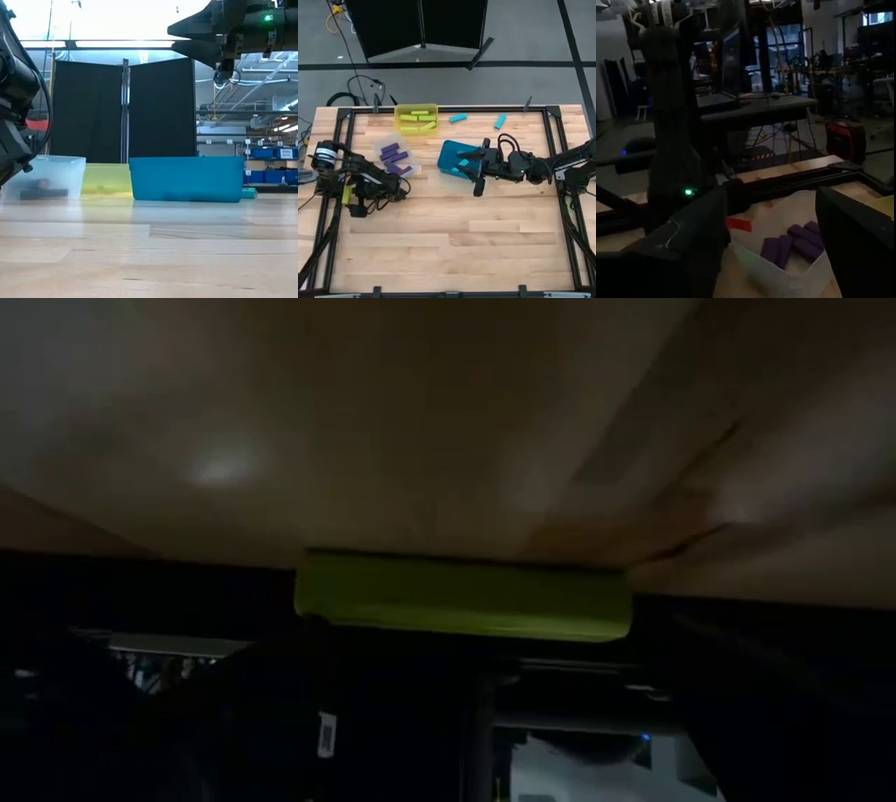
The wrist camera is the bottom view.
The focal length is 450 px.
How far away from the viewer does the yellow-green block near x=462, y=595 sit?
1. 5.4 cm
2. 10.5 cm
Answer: 2
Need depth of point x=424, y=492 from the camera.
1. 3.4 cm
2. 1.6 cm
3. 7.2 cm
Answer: 3
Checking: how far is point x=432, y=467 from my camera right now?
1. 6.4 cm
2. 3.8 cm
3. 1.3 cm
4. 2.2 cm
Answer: 1
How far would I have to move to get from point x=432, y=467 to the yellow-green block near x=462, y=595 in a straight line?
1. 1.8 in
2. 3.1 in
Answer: 1
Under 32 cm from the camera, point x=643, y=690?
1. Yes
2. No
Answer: 1
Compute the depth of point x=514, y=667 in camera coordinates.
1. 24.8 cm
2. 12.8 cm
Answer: 2
